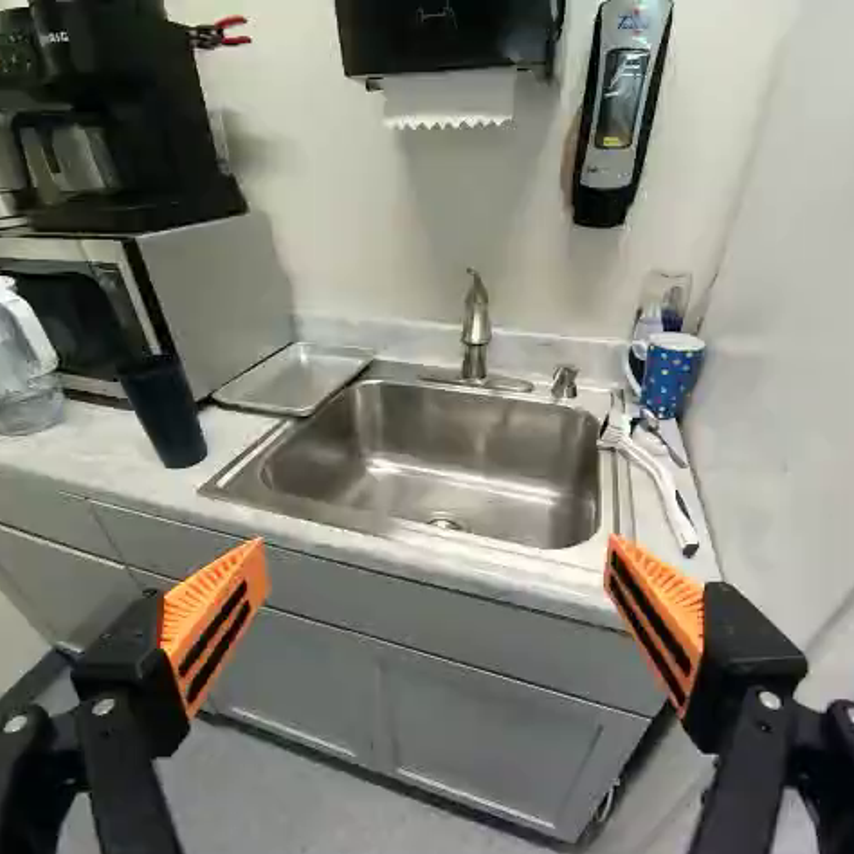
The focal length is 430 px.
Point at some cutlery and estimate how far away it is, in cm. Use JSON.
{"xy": [654, 429], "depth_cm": 79.0}
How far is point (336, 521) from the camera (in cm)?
61.2
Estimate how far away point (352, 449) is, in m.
1.02
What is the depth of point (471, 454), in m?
1.00
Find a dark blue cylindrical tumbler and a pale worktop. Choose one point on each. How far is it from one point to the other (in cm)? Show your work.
Dark blue cylindrical tumbler: pixel (166, 411), depth ~ 66.5 cm
Pale worktop: pixel (94, 453), depth ~ 76.5 cm
Gap across the image ~ 20.4 cm
Depth gap = 76.5 - 66.5 = 10.0 cm
Straight-line distance = sqrt(gap across the image**2 + depth gap**2) = sqrt(20.4**2 + 10.0**2) = 22.7 cm
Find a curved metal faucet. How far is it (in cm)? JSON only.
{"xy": [474, 325], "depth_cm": 88.1}
